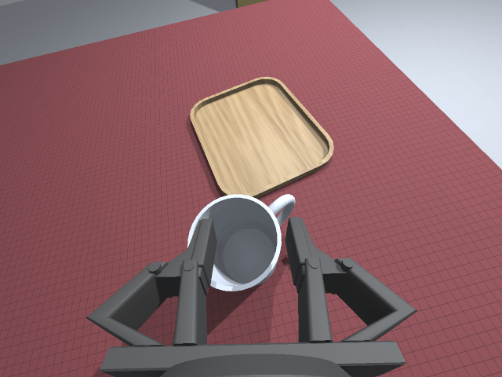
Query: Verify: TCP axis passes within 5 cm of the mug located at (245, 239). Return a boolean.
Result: False
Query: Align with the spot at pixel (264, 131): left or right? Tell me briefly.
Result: Hmm, right.
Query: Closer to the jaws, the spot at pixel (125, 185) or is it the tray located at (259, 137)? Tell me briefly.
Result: closer: the tray located at (259, 137)
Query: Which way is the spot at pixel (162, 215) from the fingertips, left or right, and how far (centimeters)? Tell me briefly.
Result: 12.8 cm to the left, more or less.
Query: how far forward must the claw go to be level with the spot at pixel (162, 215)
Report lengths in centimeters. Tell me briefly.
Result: 12.0 cm.
